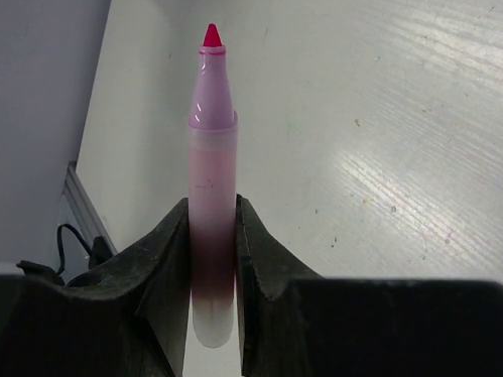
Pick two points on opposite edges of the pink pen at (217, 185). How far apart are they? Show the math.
Real size ≈ 1.3 cm
Endpoints: (189, 185), (235, 185)
Size in pixels = 235 - 189 = 46 px
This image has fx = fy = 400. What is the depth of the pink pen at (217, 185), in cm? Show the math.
Depth = focal length · real size / size in pixels = 400 · 1.3 / 46 = 11.3 cm
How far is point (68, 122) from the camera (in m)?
0.728
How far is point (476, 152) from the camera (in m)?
0.222
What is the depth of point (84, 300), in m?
0.043
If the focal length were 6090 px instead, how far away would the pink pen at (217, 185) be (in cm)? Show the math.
Depth = focal length · real size / size in pixels = 6090 · 1.3 / 46 = 172.1 cm
